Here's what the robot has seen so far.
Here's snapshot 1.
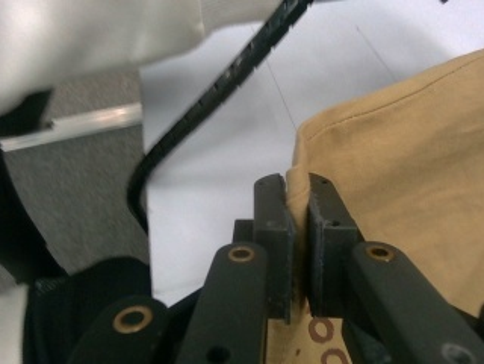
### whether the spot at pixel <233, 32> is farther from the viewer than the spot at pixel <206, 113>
yep

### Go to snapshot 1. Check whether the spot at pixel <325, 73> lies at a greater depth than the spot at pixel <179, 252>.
yep

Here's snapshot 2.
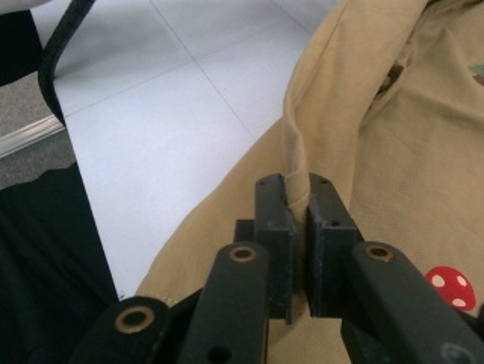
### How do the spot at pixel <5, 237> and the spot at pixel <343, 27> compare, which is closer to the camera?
the spot at pixel <343, 27>

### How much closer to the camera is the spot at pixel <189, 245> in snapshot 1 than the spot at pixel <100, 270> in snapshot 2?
0.082 metres

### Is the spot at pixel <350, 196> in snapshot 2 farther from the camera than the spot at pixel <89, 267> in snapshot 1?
nope

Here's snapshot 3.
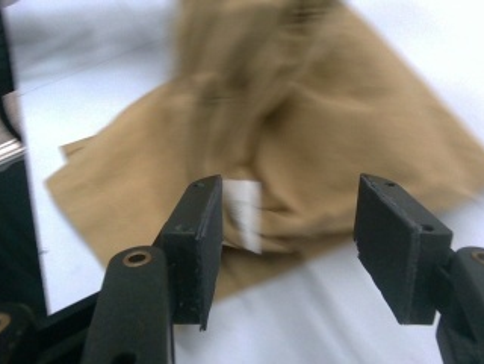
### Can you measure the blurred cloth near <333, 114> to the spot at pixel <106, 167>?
about 0.128 metres

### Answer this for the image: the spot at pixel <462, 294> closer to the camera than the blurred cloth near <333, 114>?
yep

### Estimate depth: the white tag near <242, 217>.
about 0.144 metres

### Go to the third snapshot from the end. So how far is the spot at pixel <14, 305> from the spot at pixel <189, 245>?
about 0.187 metres

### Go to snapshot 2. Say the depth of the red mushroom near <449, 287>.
about 0.144 metres

